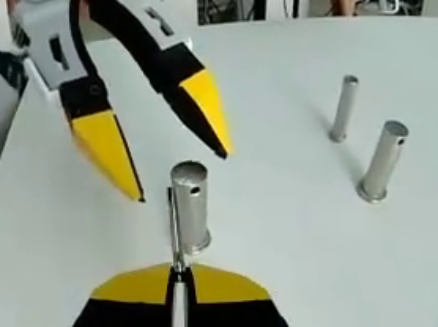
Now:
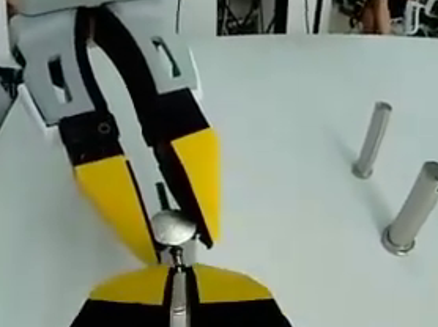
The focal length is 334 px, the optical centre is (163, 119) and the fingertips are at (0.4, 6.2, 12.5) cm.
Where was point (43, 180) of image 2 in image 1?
[56, 169]
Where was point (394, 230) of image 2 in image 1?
[367, 182]
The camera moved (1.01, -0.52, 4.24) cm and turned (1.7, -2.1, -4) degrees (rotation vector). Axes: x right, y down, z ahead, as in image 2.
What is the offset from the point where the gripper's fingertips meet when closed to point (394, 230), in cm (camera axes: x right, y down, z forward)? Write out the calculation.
In image 1: (367, 182)
Lens distortion: too large to triangulate
Estimated depth ≈ 16.9 cm
Right of the camera ≈ 14.9 cm
Down from the camera ≈ 7.2 cm
From the fingertips = (right, down, depth) - fingertips = (14.9, 7.2, 16.9) - (0.4, 6.2, 12.5) = (14.5, 1.0, 4.4) cm
Between the fingers? no
